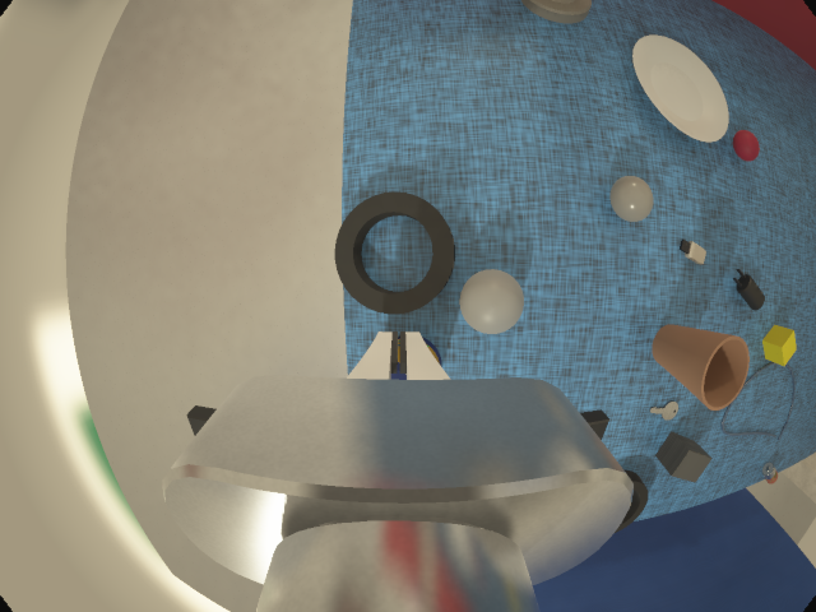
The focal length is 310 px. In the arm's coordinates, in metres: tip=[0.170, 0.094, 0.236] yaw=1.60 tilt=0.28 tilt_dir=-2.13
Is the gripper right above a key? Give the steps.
Key: pixel (666, 409)
Going straight down, the gripper lands at: (439, 297)
Offset right in the picture ≈ 0.279 m
Offset up in the picture ≈ -0.117 m
Picture right, in the arm's axes = (cos(yaw), sin(yaw)) = (cos(1.60), sin(1.60)) = (-0.029, 1.000)
Picture up, in the arm's axes = (-sin(yaw), cos(yaw)) = (-1.000, -0.029)
Move = offset right · picture right + offset up · picture up = 0.279 · (-0.029, 1.000) + (-0.117) · (-1.000, -0.029) = (0.109, 0.282) m
New position = tip + move = (0.170, 0.094) + (0.109, 0.282) = (0.279, 0.376) m
Distance to move = √(0.109² + 0.282²) = 0.302 m
Lined up (within 0.02 m)? 0.302 ≥ 0.02, so no
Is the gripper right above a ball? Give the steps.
Ball: pixel (491, 301)
Going straight down, the gripper lands at: (439, 297)
Offset right in the picture ≈ 0.047 m
Offset up in the picture ≈ 0.005 m
Picture right, in the arm's axes = (cos(yaw), sin(yaw)) = (cos(1.60), sin(1.60)) = (-0.029, 1.000)
Picture up, in the arm's axes = (-sin(yaw), cos(yaw)) = (-1.000, -0.029)
Move = offset right · picture right + offset up · picture up = 0.047 · (-0.029, 1.000) + 0.005 · (-1.000, -0.029) = (-0.006, 0.047) m
New position = tip + move = (0.170, 0.094) + (-0.006, 0.047) = (0.164, 0.141) m
Distance to move = √((-0.006)² + 0.047²) = 0.047 m
Lined up (within 0.02 m)? 0.047 ≥ 0.02, so no
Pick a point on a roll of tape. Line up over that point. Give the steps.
Roll of tape: pixel (356, 239)
Going straight down, the gripper lands at: (439, 297)
Offset right in the picture ≈ -0.077 m
Offset up in the picture ≈ 0.055 m
Picture right, in the arm's axes = (cos(yaw), sin(yaw)) = (cos(1.60), sin(1.60)) = (-0.029, 1.000)
Picture up, in the arm's axes = (-sin(yaw), cos(yaw)) = (-1.000, -0.029)
Move = offset right · picture right + offset up · picture up = -0.077 · (-0.029, 1.000) + 0.055 · (-1.000, -0.029) = (-0.053, -0.079) m
New position = tip + move = (0.170, 0.094) + (-0.053, -0.079) = (0.117, 0.015) m
Distance to move = √((-0.053)² + (-0.079)²) = 0.095 m
Already lined up (within 0.02 m)? 0.095 ≥ 0.02, so no
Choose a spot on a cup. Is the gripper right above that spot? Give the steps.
Cup: pixel (694, 360)
Going straight down, the gripper lands at: (439, 297)
Offset right in the picture ≈ 0.231 m
Offset up in the picture ≈ -0.033 m
Picture right, in the arm's axes = (cos(yaw), sin(yaw)) = (cos(1.60), sin(1.60)) = (-0.029, 1.000)
Picture up, in the arm's axes = (-sin(yaw), cos(yaw)) = (-1.000, -0.029)
Move = offset right · picture right + offset up · picture up = 0.231 · (-0.029, 1.000) + (-0.033) · (-1.000, -0.029) = (0.026, 0.232) m
New position = tip + move = (0.170, 0.094) + (0.026, 0.232) = (0.196, 0.326) m
Distance to move = √(0.026² + 0.232²) = 0.233 m
Lined up (within 0.02 m)? 0.233 ≥ 0.02, so no
